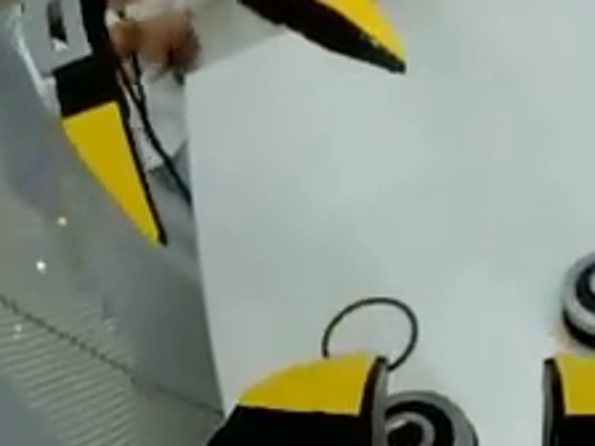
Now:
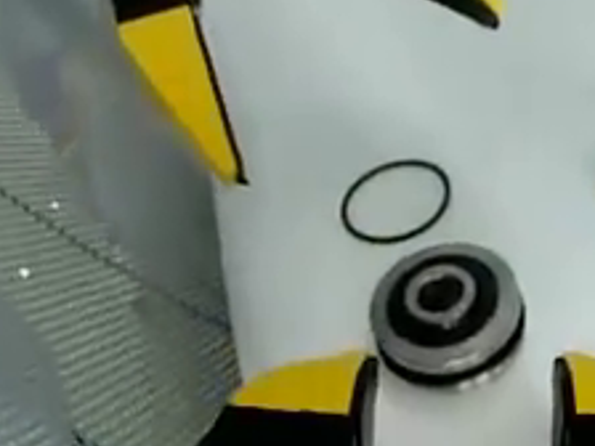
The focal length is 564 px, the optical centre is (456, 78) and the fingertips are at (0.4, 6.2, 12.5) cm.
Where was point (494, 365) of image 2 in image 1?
out of view
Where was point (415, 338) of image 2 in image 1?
out of view
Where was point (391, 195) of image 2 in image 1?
[367, 331]
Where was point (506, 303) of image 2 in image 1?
[460, 442]
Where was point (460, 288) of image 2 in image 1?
[421, 432]
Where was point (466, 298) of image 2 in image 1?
[426, 441]
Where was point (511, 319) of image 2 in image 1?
out of view
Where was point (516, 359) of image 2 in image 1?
out of view
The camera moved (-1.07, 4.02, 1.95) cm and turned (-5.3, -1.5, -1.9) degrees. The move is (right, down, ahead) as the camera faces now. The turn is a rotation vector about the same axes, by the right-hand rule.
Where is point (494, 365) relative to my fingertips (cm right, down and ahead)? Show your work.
Same point in image 1: out of view, so can't triangulate
Estimated depth ≈ 13.3 cm
Right of the camera ≈ 1.0 cm
Down from the camera ≈ 7.5 cm
Offset = (right, down, depth) - fingertips = (1.0, 7.5, 13.3) - (0.4, 6.2, 12.5) = (0.6, 1.3, 0.8) cm
Between the fingers? maybe
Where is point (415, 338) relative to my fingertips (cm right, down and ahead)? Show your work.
Same point in image 1: out of view, so can't triangulate
Estimated depth ≈ 13.3 cm
Right of the camera ≈ -1.0 cm
Down from the camera ≈ 6.6 cm
Offset = (right, down, depth) - fingertips = (-1.0, 6.6, 13.3) - (0.4, 6.2, 12.5) = (-1.4, 0.4, 0.8) cm
Between the fingers? maybe
